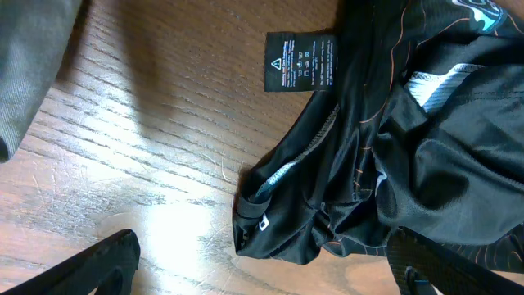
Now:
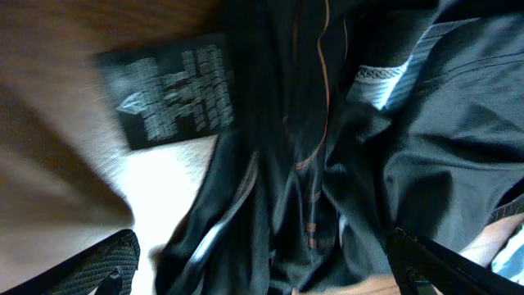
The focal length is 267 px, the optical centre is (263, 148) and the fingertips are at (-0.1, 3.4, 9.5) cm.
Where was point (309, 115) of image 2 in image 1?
[379, 87]
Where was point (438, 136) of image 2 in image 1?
[460, 142]
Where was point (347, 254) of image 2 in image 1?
[379, 205]
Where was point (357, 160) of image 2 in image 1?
[399, 136]
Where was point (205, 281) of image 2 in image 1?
[272, 200]
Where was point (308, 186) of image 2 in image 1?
[364, 140]
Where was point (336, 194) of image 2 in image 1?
[380, 155]
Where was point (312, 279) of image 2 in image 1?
[346, 223]
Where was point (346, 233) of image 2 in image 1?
[381, 187]
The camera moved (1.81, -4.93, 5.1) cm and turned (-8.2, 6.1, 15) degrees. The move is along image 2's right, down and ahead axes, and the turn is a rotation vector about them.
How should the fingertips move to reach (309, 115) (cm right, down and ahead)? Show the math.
Same point in image 1: (379, 87)
Lens distortion: small
Corrected for the turn = (379, 87) rotated by (8.2, -6.1, -15) degrees = (327, 23)
Disparity in y = 23 - 115 = -92 px
Pixels from centre = 23 - 148 = -125 px
Depth = (focal length · move down - pixels from centre · move ahead) / disparity = (267 · (-4.93) - (-125) · 5.1) / (-92) = (-1316.31 - (-637.5)) / (-92) = -678.81 / (-92) = 7.4 cm
Right of the camera = (x - centre x) · depth / focal length = (309 - 263) · 7.4 / 267 = 1.3 cm
Down from the camera = (y - centre y) · depth / focal length = (115 - 148) · 7.4 / 267 = -0.9 cm
Offset = (right, down, depth) - fingertips = (1.3, -0.9, 7.4) - (-0.1, 3.4, 9.5) = (1.4, -4.3, -2.1) cm
Is that point where the fingertips would close? no
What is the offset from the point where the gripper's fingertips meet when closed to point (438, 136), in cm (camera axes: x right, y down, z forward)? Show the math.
Same point in image 1: (460, 142)
Lens distortion: small
Corrected for the turn = (460, 142) rotated by (8.2, -6.1, -15) degrees = (411, 60)
Disparity in y = 60 - 136 = -76 px
Pixels from centre = 60 - 148 = -88 px
Depth = (focal length · move down - pixels from centre · move ahead) / disparity = (267 · (-4.93) - (-88) · 5.1) / (-76) = (-1316.31 - (-448.8)) / (-76) = -867.51 / (-76) = 11.4 cm
Right of the camera = (x - centre x) · depth / focal length = (438 - 263) · 11.4 / 267 = 7.5 cm
Down from the camera = (y - centre y) · depth / focal length = (136 - 148) · 11.4 / 267 = -0.5 cm
Offset = (right, down, depth) - fingertips = (7.5, -0.5, 11.4) - (-0.1, 3.4, 9.5) = (7.6, -3.9, 1.9) cm
Is that point where the fingertips would close? no
